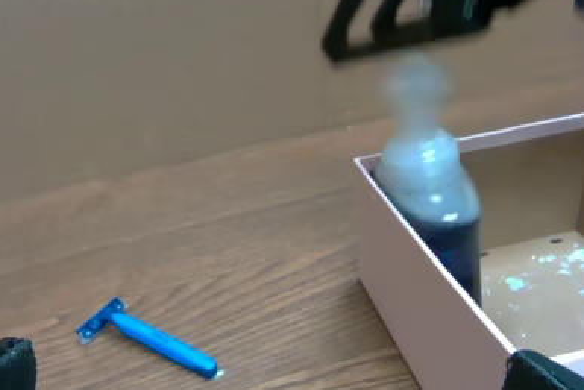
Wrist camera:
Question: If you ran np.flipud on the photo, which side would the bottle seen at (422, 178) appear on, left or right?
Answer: Right

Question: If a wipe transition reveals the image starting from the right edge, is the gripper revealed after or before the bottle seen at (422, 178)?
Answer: After

